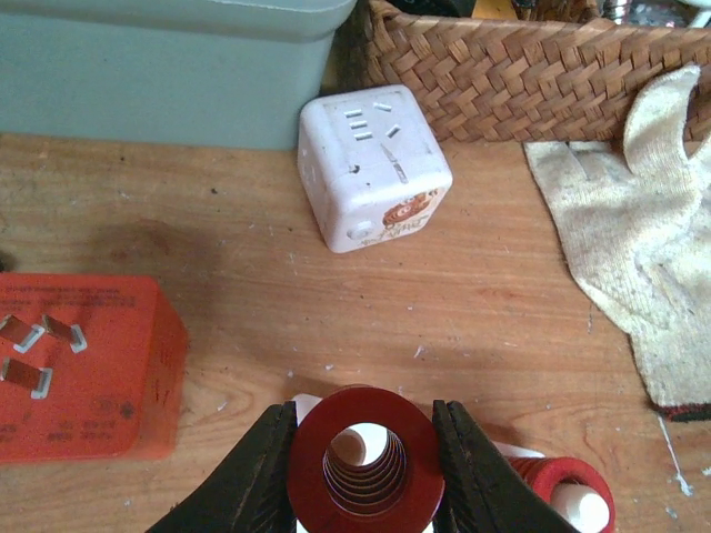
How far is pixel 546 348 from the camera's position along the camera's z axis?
23.2cm

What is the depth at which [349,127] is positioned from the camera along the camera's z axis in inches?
7.55

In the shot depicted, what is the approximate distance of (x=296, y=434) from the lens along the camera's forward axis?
8.2 cm

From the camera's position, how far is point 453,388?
216mm

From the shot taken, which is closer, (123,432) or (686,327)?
(123,432)

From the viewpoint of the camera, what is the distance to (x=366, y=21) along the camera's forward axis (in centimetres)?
19.4

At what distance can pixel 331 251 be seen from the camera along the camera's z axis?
0.760 ft

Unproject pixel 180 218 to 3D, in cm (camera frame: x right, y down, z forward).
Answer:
(-9.5, -2.8, 22.5)

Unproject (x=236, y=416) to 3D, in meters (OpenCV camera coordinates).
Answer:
(-0.057, 0.066, 0.195)

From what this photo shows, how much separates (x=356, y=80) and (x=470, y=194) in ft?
0.31

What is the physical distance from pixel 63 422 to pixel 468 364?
0.17 meters

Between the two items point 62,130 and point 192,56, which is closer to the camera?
point 192,56

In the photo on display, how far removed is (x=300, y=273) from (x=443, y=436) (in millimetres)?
157

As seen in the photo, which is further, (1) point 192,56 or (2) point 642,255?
(2) point 642,255

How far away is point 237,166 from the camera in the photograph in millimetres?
241

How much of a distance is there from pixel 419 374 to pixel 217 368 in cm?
9.7

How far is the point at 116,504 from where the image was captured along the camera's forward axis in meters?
0.17

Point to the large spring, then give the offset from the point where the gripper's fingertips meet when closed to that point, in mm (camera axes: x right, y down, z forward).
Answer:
[367, 408], offset (0, -7, -12)
